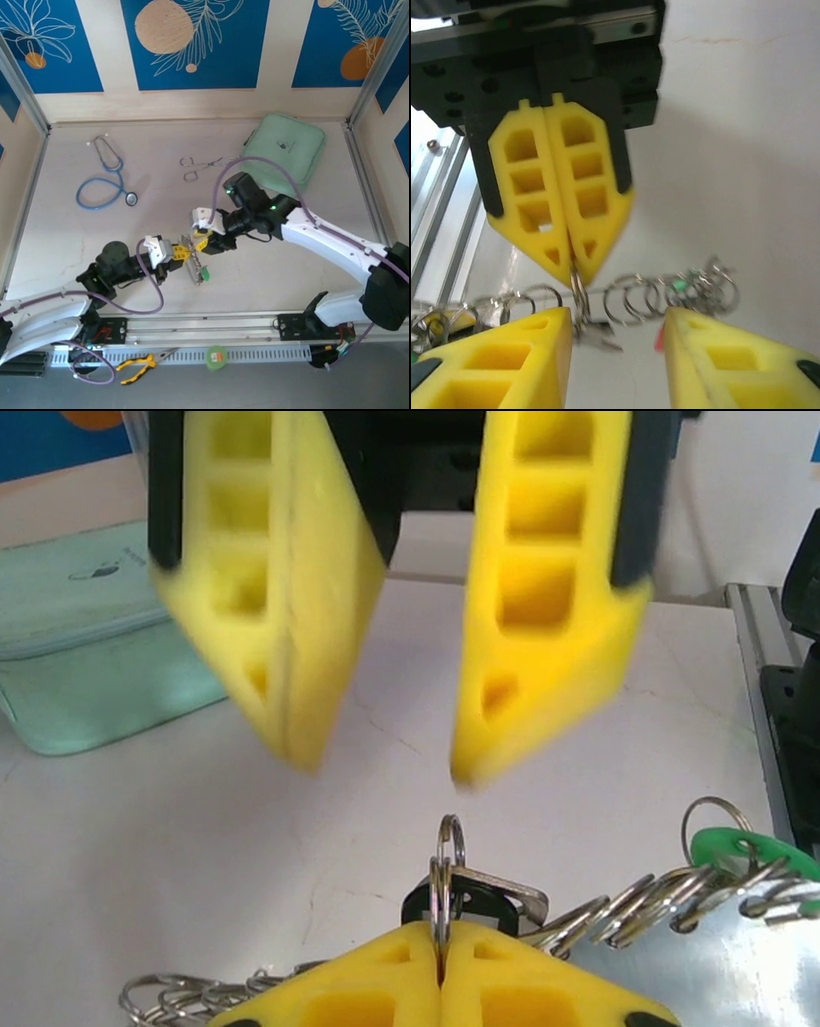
What is the distance between the camera and pixel (46, 760)?
Approx. 0.418 m.
Taking depth into account, what's the distance between pixel (349, 697) and pixel (46, 760)?
Approx. 0.218 m.
Of pixel (60, 967) and pixel (233, 601), which lies nearer to the camera?
Pixel (233, 601).
What distance separates pixel (276, 450) from pixel (377, 911)?
Approx. 0.241 m.
Which sits closer to the camera, pixel (377, 911) or pixel (276, 450), in this frame?
Pixel (276, 450).
